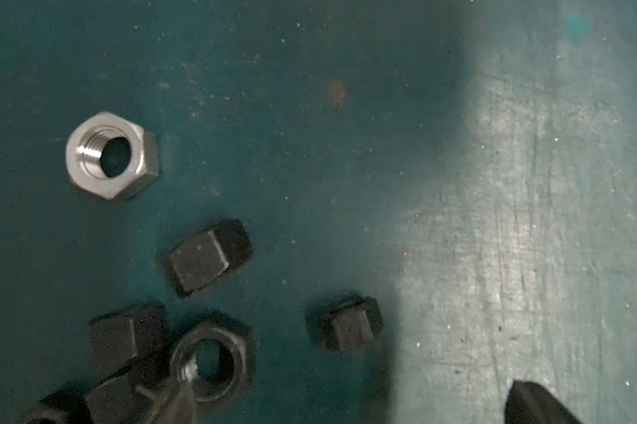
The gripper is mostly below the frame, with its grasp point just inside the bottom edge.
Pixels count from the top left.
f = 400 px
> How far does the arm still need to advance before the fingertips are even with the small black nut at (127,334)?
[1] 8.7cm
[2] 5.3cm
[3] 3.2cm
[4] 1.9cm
4
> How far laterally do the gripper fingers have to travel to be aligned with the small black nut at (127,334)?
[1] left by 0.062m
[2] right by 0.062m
1
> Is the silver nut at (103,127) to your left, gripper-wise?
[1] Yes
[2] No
1
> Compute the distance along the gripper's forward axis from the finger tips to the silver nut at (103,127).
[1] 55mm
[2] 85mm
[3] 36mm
1
